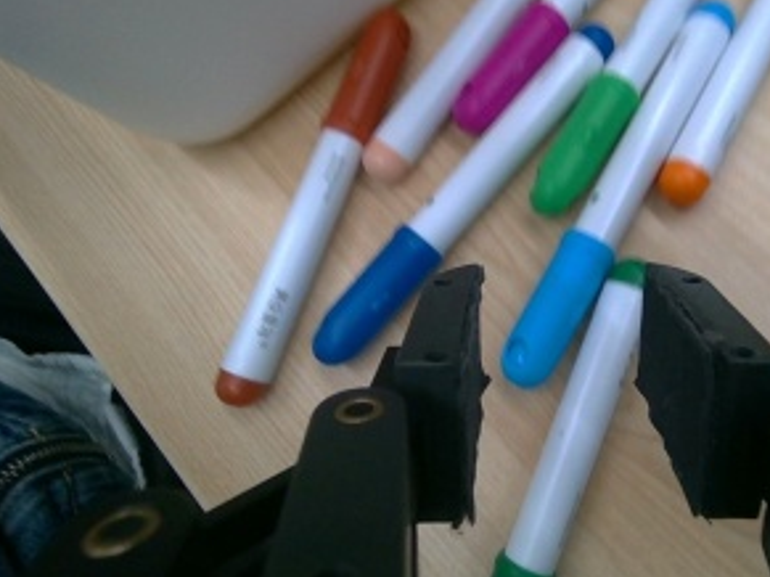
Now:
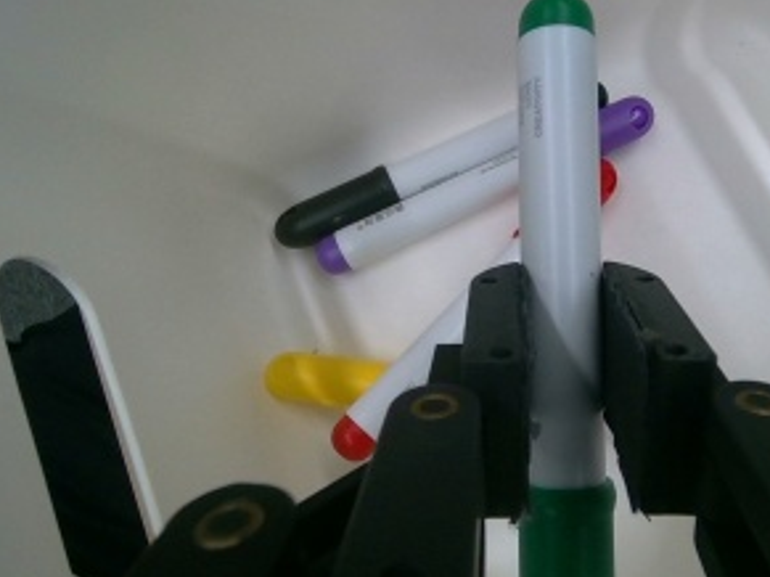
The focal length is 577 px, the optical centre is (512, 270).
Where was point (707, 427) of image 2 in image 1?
on the gripper
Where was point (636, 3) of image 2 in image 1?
out of view
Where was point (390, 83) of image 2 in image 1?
out of view
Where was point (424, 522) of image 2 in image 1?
on the gripper
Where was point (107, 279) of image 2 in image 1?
out of view
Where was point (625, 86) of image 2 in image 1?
out of view
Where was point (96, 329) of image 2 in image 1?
out of view
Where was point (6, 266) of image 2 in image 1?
out of view
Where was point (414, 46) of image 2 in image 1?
out of view
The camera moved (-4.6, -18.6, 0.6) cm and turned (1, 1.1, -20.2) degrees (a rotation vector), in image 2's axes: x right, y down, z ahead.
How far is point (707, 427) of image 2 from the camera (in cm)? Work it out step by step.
In image 1: it moves with the camera, so can't triangulate
Depth by eye ≈ 7.1 cm
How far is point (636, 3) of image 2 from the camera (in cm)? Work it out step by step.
In image 1: out of view, so can't triangulate
Depth by eye ≈ 20.9 cm
